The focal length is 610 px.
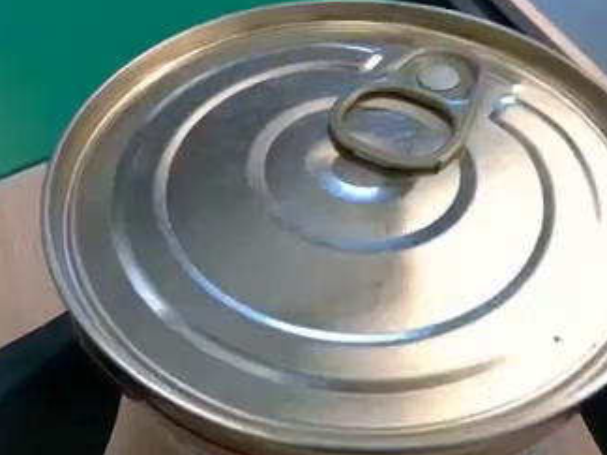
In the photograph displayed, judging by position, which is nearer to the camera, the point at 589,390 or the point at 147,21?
the point at 589,390

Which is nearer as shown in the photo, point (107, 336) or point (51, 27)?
point (107, 336)

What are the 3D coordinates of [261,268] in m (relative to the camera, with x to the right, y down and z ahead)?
(-0.006, 0.005, 0.080)

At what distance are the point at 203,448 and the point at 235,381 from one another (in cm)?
1.3

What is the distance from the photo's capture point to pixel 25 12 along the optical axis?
0.778 feet

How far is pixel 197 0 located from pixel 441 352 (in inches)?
8.19

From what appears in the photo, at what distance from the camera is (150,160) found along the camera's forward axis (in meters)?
0.090

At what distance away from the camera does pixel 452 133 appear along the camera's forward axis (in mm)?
91

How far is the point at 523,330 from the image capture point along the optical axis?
0.075 metres

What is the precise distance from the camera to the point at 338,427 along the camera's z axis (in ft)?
0.224

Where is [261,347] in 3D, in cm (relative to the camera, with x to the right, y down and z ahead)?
(-0.5, 1.5, 7.4)

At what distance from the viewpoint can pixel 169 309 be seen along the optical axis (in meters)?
0.076

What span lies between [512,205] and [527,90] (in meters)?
0.023

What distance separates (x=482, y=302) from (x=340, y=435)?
2.5 centimetres

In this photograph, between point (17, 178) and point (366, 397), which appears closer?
point (366, 397)

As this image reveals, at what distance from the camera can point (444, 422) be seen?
69 mm

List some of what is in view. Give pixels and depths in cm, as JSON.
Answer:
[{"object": "gold-lidded pull-tab can", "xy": [366, 231], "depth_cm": 8.3}]

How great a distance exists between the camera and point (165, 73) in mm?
99
